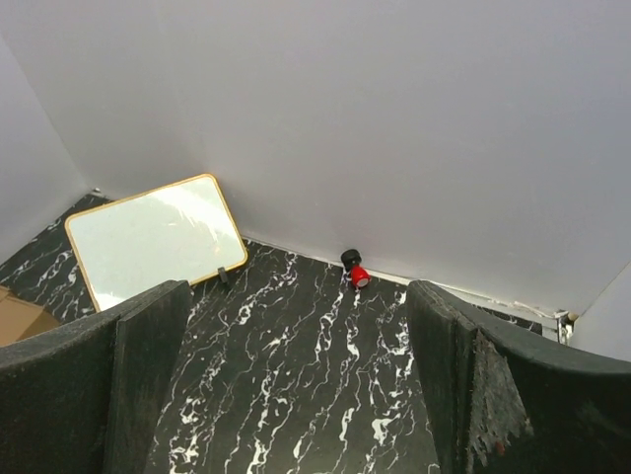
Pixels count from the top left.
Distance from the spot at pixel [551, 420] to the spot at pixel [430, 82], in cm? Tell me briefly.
That's roughly 54.7 centimetres.
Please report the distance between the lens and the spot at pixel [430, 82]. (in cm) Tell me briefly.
53.5 centimetres.
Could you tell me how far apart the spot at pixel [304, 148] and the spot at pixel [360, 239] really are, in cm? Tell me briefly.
I get 22.3 centimetres.
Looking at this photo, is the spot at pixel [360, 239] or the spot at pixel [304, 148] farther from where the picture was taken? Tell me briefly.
The farther one is the spot at pixel [360, 239].
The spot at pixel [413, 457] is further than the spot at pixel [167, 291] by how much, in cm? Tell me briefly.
Estimated 44.8 centimetres.
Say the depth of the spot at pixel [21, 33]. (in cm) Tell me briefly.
Roughly 74.2 centimetres from the viewpoint.
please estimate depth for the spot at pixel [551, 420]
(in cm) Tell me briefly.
Around 6.2 centimetres.
